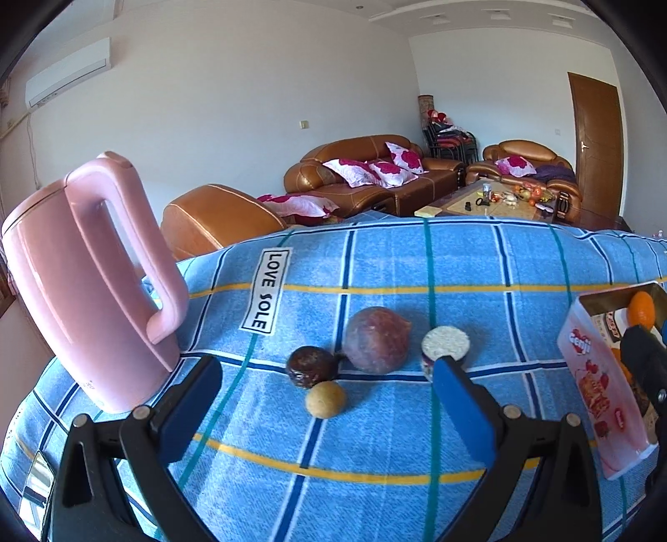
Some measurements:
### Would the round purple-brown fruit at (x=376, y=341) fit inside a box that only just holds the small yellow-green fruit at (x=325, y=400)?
No

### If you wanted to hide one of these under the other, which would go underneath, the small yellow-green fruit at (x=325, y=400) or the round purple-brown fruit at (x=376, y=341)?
The small yellow-green fruit

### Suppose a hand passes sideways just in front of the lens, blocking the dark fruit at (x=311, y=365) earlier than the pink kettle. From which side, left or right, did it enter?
Right

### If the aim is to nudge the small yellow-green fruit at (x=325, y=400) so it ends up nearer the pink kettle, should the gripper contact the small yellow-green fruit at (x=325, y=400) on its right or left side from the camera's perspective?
Right

